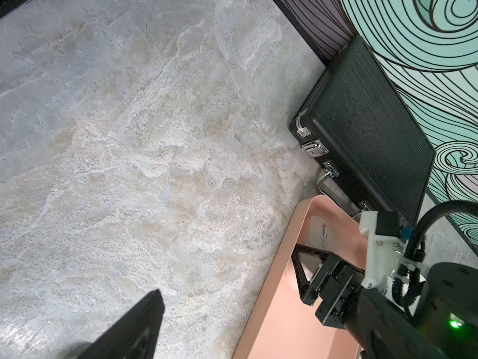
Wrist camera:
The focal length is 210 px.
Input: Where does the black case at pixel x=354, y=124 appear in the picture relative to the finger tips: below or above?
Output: Above.
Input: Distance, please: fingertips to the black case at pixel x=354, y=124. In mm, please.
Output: 316 mm.
